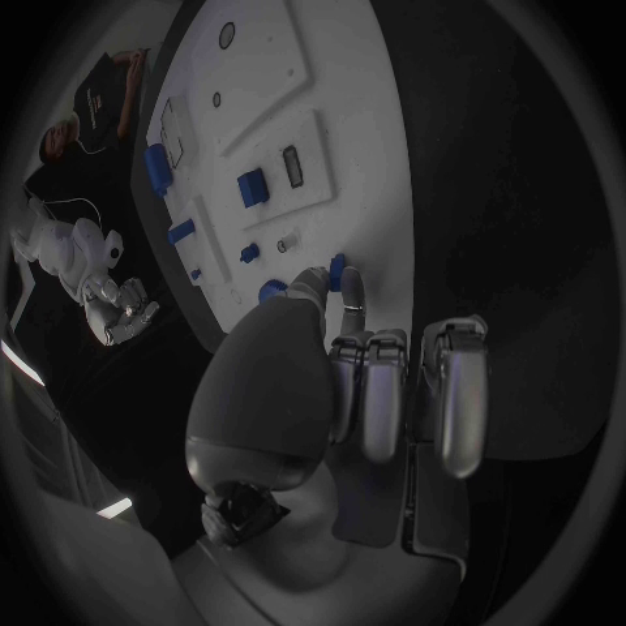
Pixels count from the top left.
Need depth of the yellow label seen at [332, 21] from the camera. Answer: I don't see a yellow label.
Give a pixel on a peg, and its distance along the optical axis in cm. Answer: [337, 270], 13.3 centimeters
